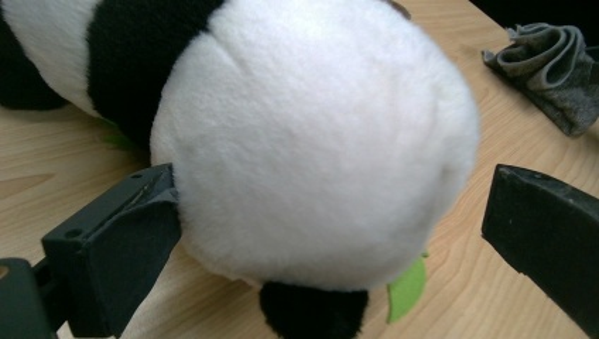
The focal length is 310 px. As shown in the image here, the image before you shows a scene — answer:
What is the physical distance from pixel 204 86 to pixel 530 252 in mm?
97

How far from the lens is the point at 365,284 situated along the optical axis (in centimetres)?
9.5

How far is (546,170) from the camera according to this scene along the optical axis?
317 mm

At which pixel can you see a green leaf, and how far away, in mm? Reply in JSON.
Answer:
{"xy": [408, 290], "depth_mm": 178}

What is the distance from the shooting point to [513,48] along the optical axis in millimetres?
399

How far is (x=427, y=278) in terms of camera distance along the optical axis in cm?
18.9

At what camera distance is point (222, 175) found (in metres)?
0.08

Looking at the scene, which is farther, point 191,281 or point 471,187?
point 471,187

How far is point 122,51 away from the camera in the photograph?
0.346 ft

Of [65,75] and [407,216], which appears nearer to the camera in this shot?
[407,216]

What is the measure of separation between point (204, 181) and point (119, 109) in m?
0.07

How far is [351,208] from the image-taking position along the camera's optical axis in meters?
0.08

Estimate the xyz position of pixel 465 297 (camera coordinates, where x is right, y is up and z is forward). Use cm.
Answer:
(10.4, -8.0, 19.1)

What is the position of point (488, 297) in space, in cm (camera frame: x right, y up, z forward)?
(12.2, -8.3, 19.7)

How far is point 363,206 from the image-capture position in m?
0.08

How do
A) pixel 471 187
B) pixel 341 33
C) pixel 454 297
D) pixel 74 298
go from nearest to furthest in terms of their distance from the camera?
pixel 74 298, pixel 341 33, pixel 454 297, pixel 471 187

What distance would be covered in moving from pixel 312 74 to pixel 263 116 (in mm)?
21

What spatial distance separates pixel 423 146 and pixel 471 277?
0.16m
